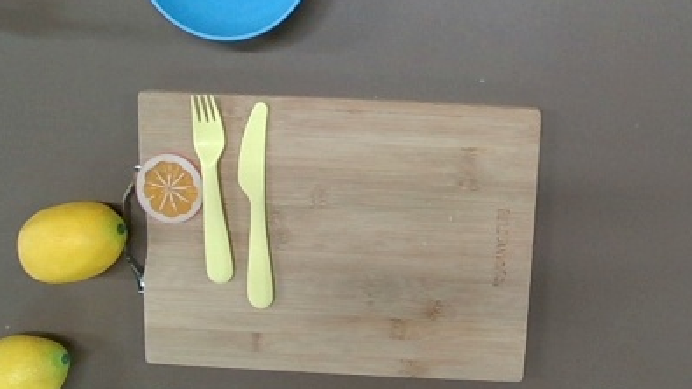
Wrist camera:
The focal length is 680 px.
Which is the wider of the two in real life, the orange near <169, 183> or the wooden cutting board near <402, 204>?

wooden cutting board

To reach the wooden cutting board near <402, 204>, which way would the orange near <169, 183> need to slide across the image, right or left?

right

